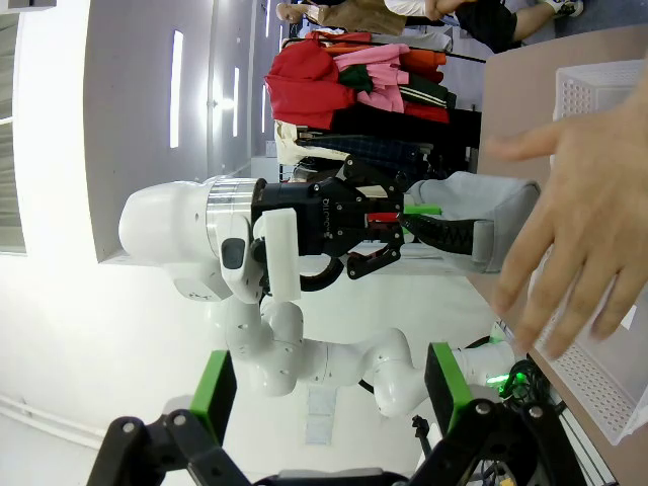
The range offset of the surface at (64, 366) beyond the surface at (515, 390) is 1.40 metres.
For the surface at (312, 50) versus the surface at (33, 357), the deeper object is the surface at (33, 357).
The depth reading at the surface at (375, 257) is 0.38 metres.
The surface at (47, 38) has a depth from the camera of 1.43 metres.
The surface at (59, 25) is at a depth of 1.42 metres.
